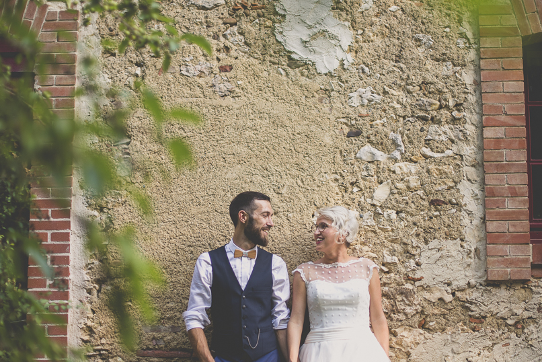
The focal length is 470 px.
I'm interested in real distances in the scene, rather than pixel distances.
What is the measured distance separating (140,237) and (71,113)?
39.7 inches

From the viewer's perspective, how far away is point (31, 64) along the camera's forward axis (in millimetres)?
1064

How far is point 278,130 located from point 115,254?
4.84 ft

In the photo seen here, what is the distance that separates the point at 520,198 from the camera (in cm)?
324

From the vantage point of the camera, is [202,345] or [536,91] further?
[536,91]

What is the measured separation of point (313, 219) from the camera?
334 centimetres

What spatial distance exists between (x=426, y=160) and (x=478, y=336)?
50.1 inches

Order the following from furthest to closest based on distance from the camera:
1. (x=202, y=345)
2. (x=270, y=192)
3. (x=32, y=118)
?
(x=270, y=192)
(x=202, y=345)
(x=32, y=118)

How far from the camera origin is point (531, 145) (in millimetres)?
3529

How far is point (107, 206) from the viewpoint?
3.39 meters

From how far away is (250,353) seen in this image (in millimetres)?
2861

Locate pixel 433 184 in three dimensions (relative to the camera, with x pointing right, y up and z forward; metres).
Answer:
(1.16, -0.03, 3.33)

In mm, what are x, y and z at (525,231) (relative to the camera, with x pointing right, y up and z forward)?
(1764, -352, 3207)

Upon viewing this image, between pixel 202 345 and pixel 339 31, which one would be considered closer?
pixel 202 345

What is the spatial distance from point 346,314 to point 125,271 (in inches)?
93.2

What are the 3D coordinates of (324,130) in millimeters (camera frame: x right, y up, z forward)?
(391, 370, 3419)

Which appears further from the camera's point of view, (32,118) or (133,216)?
(133,216)

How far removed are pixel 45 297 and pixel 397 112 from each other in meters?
2.81

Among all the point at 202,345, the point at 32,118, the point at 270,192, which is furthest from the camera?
the point at 270,192

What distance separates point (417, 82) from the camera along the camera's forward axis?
135 inches

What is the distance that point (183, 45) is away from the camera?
11.9ft

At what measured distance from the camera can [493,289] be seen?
3209 mm

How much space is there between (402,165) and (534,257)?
110cm
